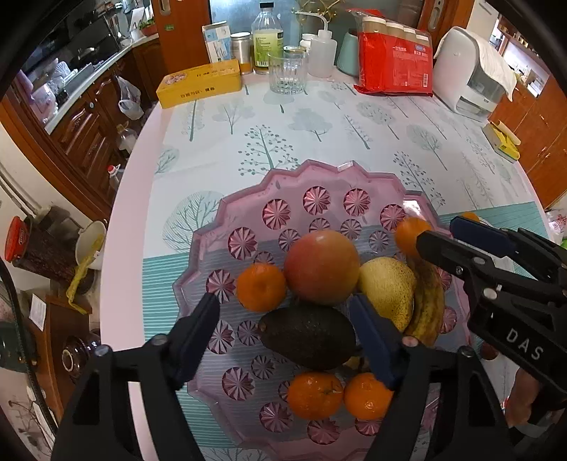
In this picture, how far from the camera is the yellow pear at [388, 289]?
~6 inches
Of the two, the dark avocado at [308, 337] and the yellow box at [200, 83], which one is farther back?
the yellow box
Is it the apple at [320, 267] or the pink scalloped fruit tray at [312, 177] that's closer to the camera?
the apple
